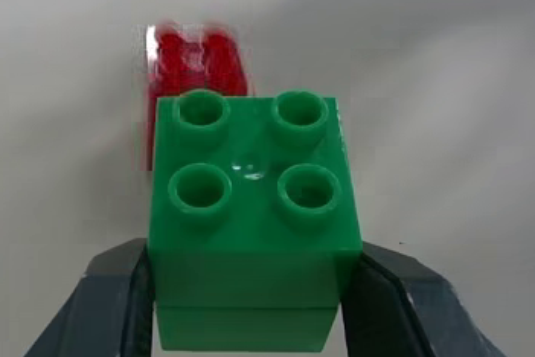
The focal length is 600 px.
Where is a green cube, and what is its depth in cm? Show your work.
Position in the image: (250, 218)
Endpoints: (150, 219), (357, 219)
Size in pixels = 357 − 150 = 207 px
Physical size ≈ 3.2 cm
Distance = focal length × physical size ÷ size in pixels = 600 × 3.2 ÷ 207 = 9.3 cm
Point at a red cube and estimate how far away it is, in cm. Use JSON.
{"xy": [192, 67], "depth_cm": 21.1}
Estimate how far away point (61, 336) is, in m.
0.07
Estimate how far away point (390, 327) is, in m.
0.08
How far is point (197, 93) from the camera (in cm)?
10.1
